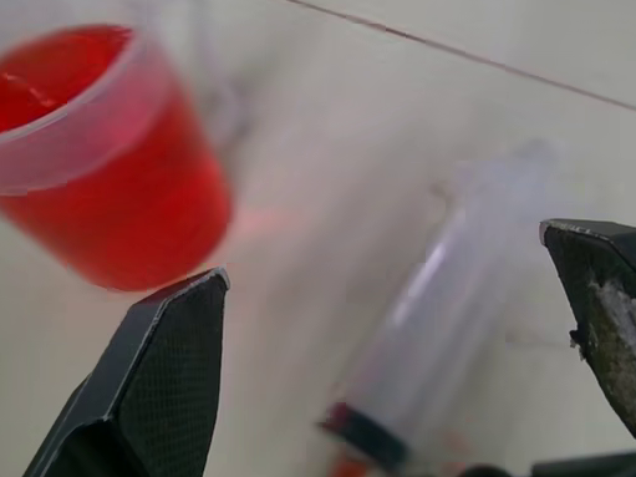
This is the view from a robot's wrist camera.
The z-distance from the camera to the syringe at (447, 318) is 7.0 inches.
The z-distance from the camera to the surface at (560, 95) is 9.5 inches.
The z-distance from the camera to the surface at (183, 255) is 8.0 inches.
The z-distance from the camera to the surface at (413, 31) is 10.8 inches.
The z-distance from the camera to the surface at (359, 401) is 6.4 inches.
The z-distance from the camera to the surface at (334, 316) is 7.3 inches.
